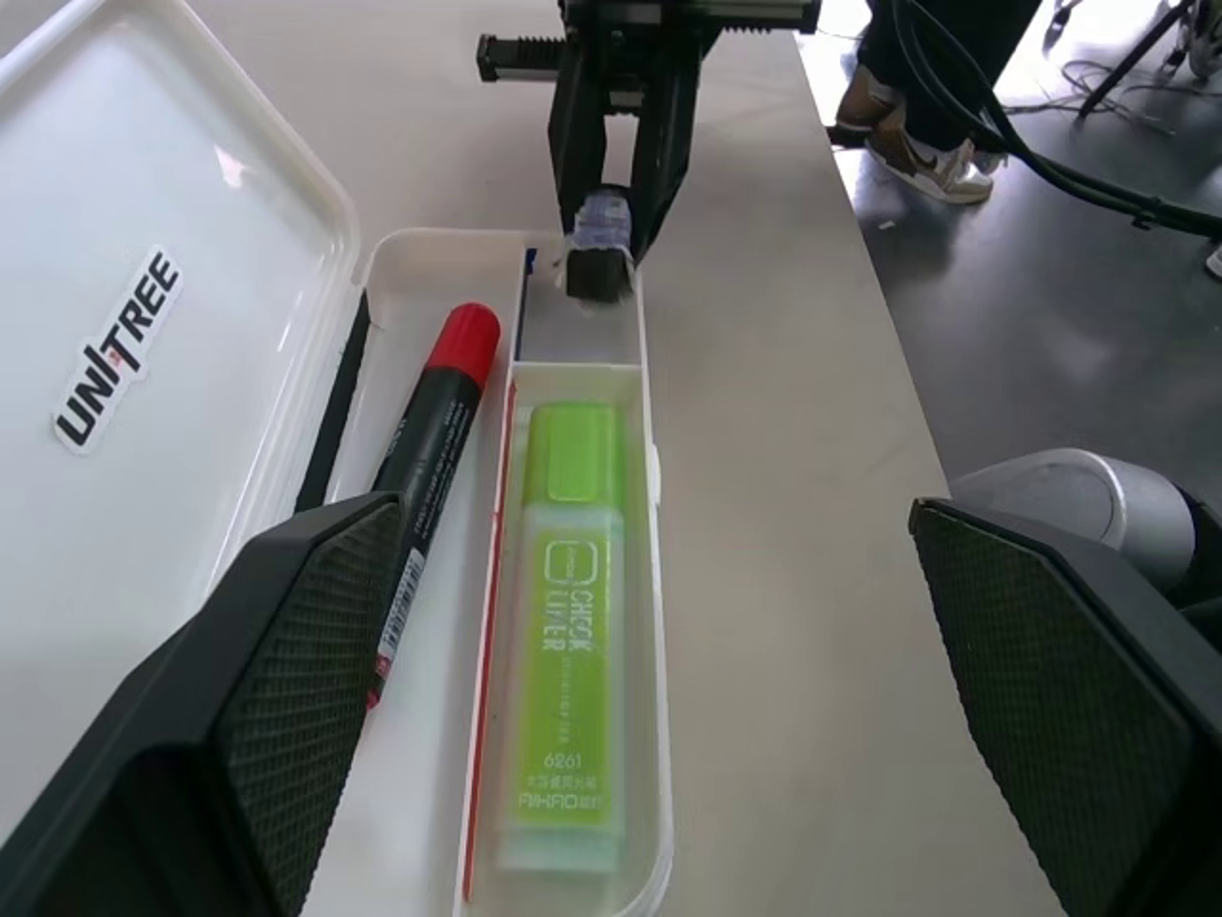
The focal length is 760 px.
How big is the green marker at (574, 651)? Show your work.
Real span ≈ 10.7 cm
Edges: (559, 870), (592, 403)
Apparent span = √((592 − 559)² + (870 − 403)²) = 468 px
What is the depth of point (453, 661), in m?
0.18
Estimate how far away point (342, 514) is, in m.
0.09
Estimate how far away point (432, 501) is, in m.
0.19
